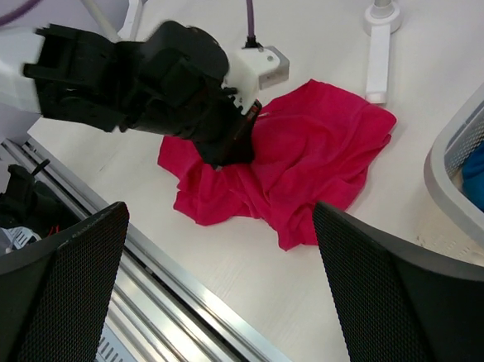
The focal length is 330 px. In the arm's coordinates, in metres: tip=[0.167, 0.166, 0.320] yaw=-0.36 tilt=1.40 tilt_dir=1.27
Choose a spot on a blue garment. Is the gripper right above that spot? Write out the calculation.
Blue garment: at (470, 184)
Where the gripper would land: (306, 298)
Error right in the picture ~ 0.197 m
Error up in the picture ~ 0.100 m
Picture right, in the arm's axes = (cos(yaw), sin(yaw)) = (cos(-0.36), sin(-0.36)) = (0.936, -0.352)
Picture up, in the arm's axes = (-sin(yaw), cos(yaw)) = (0.352, 0.936)
Move = error right * picture right + error up * picture up = 0.197 * (0.936, -0.352) + 0.100 * (0.352, 0.936) = (0.220, 0.024) m
New position = tip + move = (0.167, 0.166) + (0.220, 0.024) = (0.387, 0.190) m
Distance to move = sqrt(0.220**2 + 0.024**2) = 0.221 m
Lined up (within 0.02 m)? 0.221 >= 0.02, so no
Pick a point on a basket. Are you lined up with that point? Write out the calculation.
Basket: at (459, 139)
Where the gripper would land: (306, 298)
Error right in the picture ~ 0.159 m
Error up in the picture ~ 0.094 m
Picture right, in the arm's axes = (cos(yaw), sin(yaw)) = (cos(-0.36), sin(-0.36)) = (0.936, -0.352)
Picture up, in the arm's axes = (-sin(yaw), cos(yaw)) = (0.352, 0.936)
Move = error right * picture right + error up * picture up = 0.159 * (0.936, -0.352) + 0.094 * (0.352, 0.936) = (0.182, 0.032) m
New position = tip + move = (0.167, 0.166) + (0.182, 0.032) = (0.349, 0.198) m
Distance to move = sqrt(0.182**2 + 0.032**2) = 0.185 m
Lined up (within 0.02 m)? 0.185 >= 0.02, so no
